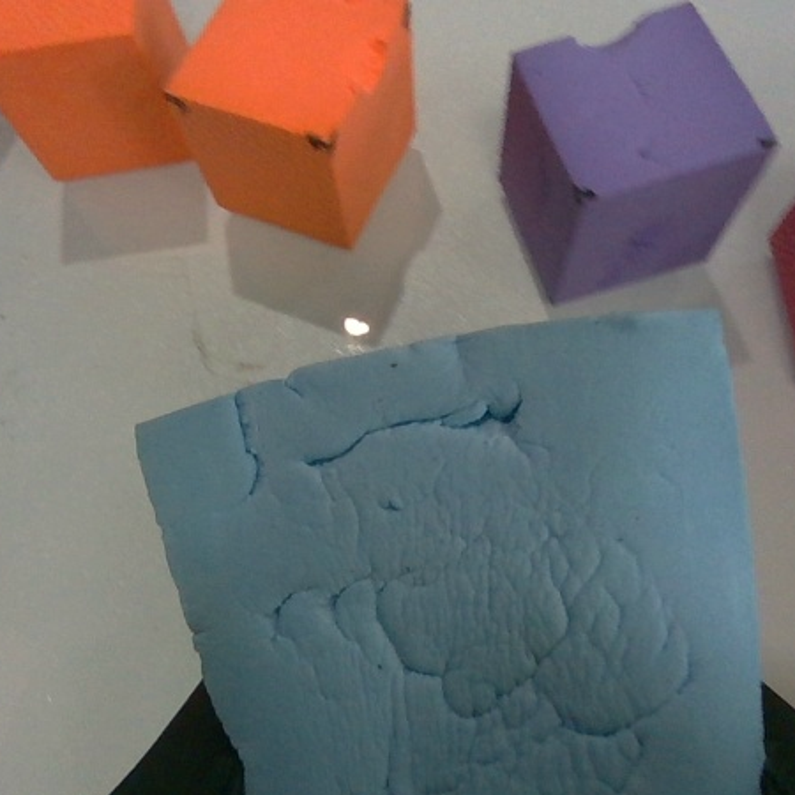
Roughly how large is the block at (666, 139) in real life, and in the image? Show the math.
True size: about 8.5 cm
Endpoints: (504, 187), (760, 112)
Size in pixels = sqrt((760 - 504)^2 + (187 - 112)^2) = 267 px
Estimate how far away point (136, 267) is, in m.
0.280
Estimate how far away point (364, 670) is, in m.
0.067
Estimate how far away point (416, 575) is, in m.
0.068
